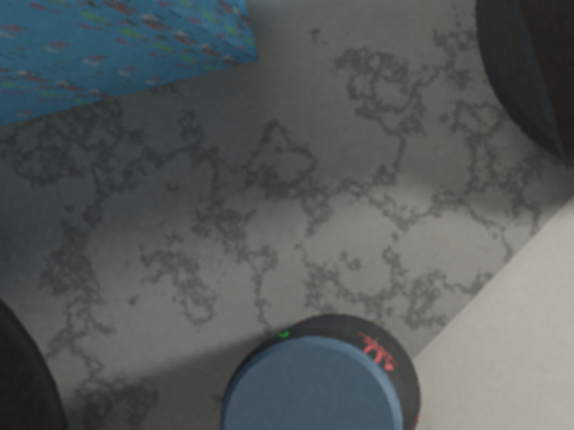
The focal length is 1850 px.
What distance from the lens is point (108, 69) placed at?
2.099 ft

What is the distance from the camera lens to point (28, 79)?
61.5 centimetres

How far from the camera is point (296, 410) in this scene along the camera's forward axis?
624 mm

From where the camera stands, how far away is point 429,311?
28.41 inches

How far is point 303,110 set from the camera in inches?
28.61

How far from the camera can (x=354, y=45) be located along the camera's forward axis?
724 millimetres

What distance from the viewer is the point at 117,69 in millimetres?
646

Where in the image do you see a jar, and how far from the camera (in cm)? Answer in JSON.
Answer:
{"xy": [320, 417], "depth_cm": 62.3}
